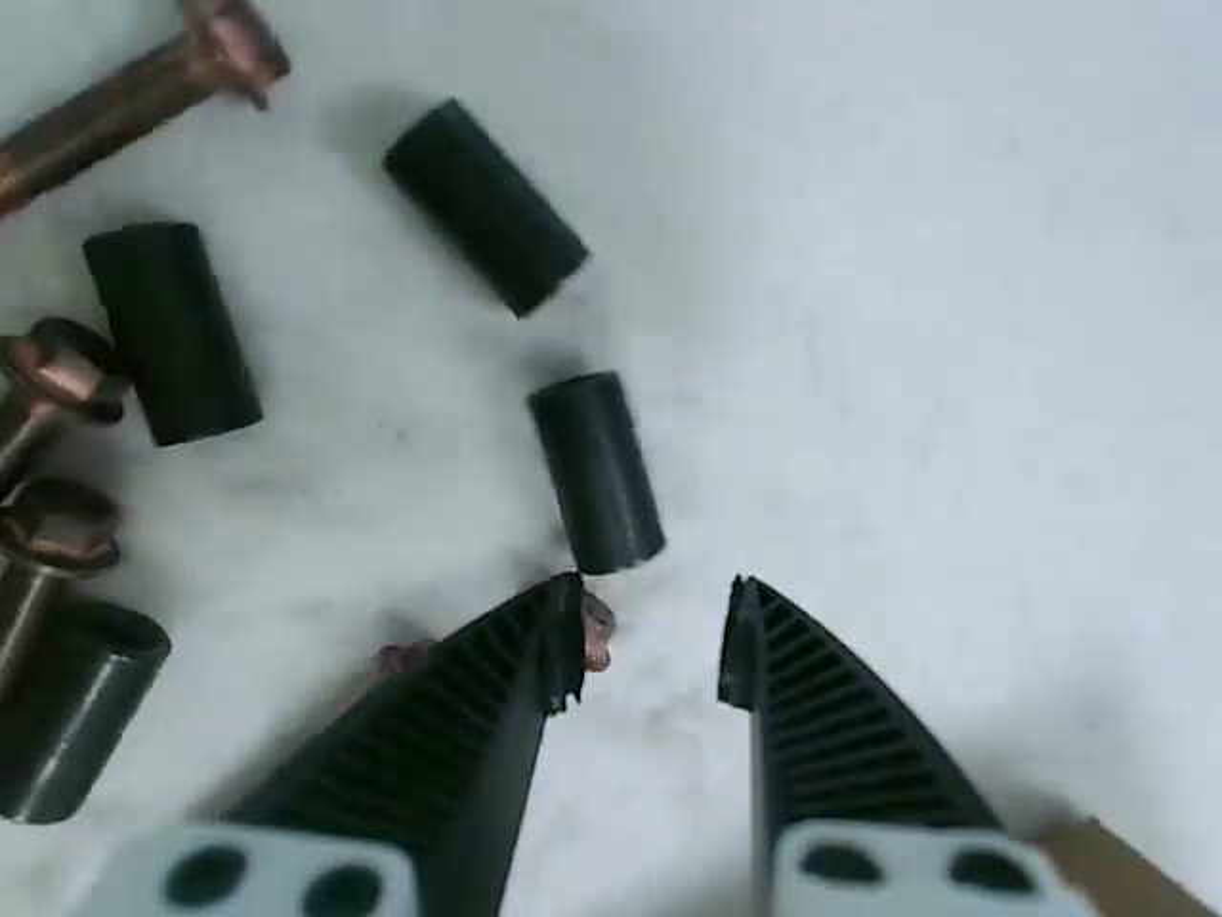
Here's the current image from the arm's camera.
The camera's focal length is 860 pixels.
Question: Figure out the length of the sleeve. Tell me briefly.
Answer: Maybe 0.035 m.

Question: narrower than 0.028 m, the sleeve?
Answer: Yep.

